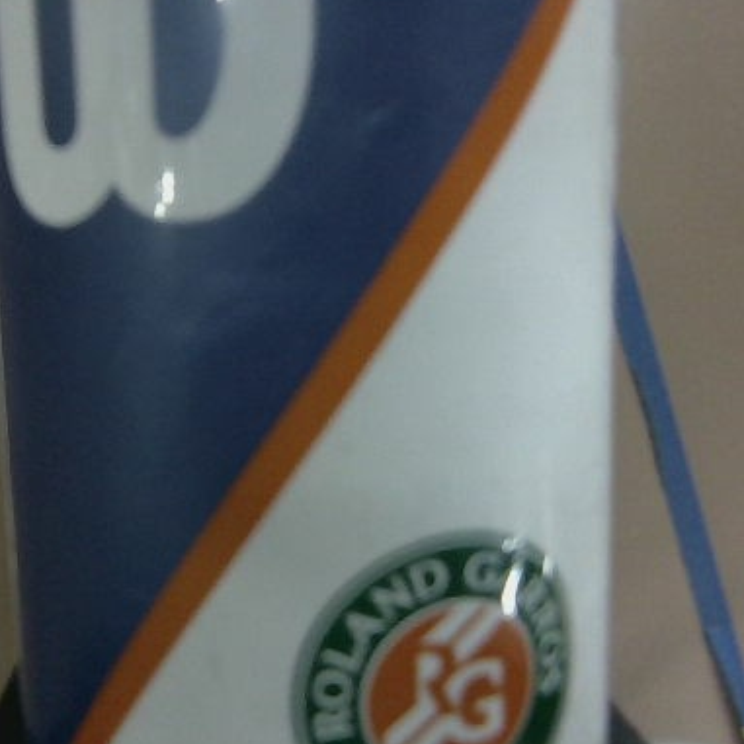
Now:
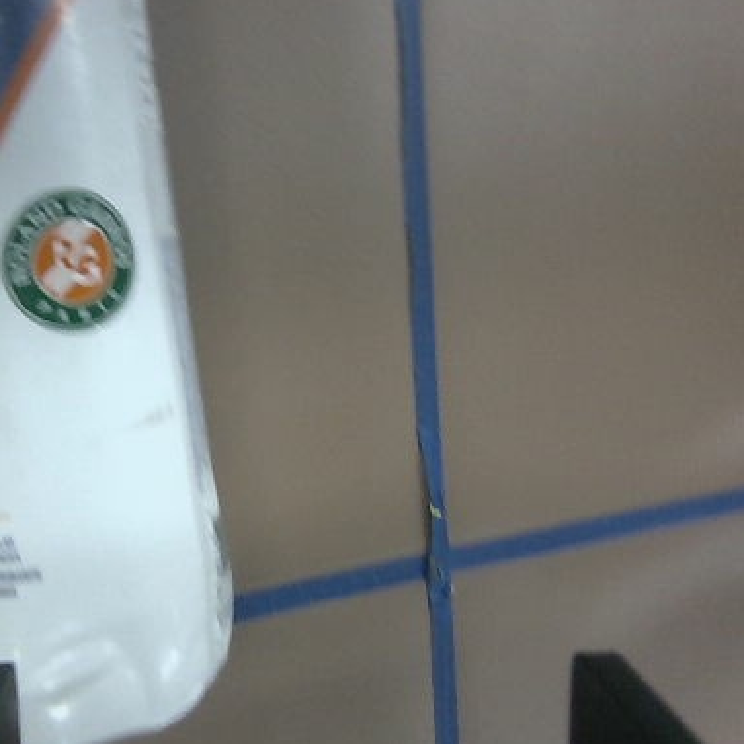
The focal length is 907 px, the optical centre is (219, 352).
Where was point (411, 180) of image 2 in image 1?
[623, 312]
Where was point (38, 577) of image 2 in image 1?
out of view
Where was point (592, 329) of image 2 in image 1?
out of view
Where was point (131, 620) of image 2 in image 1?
out of view
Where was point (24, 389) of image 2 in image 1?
out of view
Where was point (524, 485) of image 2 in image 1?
out of view
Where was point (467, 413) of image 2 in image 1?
out of view
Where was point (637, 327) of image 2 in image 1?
out of view
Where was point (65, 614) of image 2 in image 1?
out of view
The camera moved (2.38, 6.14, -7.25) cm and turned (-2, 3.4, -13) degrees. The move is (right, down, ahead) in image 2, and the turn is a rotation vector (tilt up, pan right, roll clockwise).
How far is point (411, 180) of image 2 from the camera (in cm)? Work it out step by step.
Same point in image 1: (623, 312)
Lens distortion: small
With the camera's turn undone = (623, 312) rotated by (2, -3.4, 13) degrees = (563, 366)
Shift in y = 366 - 180 = 186 px
Pixels from centre = 366 - 352 = 14 px
Depth = (focal length * move down - pixels from centre * move ahead) / shift = (907 * 6.14 - 14 * (-7.25)) / 186 = (5568.98 - (-101.5)) / 186 = 5670.48 / 186 = 30.5 cm
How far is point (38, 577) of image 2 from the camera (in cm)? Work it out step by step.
Same point in image 1: out of view, so can't triangulate
Estimated depth: about 20.2 cm
